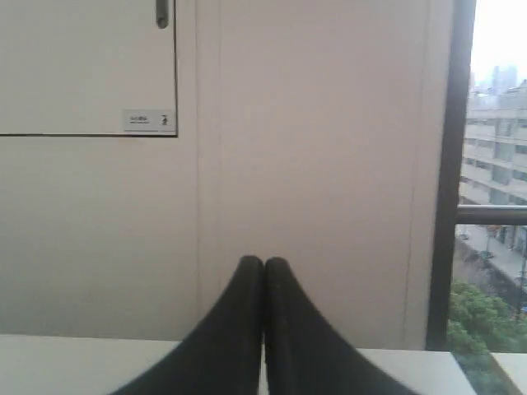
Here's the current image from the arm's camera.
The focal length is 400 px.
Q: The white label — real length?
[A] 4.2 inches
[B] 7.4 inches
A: A
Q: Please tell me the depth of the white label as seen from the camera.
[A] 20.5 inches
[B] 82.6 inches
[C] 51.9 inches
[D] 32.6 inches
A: D
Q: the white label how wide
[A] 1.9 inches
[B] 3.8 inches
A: A
